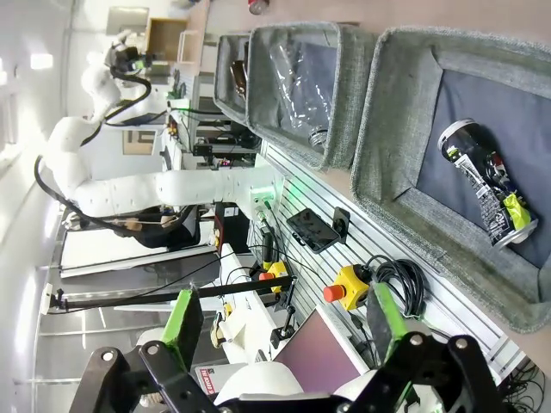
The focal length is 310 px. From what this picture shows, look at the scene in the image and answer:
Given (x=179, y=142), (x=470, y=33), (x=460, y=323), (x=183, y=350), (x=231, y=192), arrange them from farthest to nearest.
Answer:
(x=179, y=142) → (x=231, y=192) → (x=460, y=323) → (x=470, y=33) → (x=183, y=350)

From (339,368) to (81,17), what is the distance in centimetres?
483.6

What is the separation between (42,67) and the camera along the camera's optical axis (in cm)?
289.9

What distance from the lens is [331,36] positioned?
466mm

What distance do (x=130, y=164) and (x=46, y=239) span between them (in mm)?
1472

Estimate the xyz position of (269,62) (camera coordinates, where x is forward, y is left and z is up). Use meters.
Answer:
(0.613, 0.013, 0.319)

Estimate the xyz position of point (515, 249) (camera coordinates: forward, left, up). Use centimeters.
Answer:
(25.9, -25.1, -3.8)

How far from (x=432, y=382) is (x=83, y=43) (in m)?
4.88

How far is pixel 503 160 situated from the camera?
0.27 m

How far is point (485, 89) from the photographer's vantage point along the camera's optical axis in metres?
0.27

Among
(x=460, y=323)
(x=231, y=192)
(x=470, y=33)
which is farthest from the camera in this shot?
(x=231, y=192)

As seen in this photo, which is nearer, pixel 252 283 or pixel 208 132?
pixel 252 283

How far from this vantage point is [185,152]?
2.44 meters

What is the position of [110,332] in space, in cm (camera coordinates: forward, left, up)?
(298.1, 184.7, -133.8)

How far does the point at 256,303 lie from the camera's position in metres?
1.06

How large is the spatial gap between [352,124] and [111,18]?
4409 millimetres

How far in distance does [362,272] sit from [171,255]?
3.40 m

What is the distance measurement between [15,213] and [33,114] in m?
1.29

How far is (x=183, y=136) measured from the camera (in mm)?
2388

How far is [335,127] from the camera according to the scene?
0.42m

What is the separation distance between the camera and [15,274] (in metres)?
2.35

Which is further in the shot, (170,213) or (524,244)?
(170,213)

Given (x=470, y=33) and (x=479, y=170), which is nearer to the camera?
(x=470, y=33)
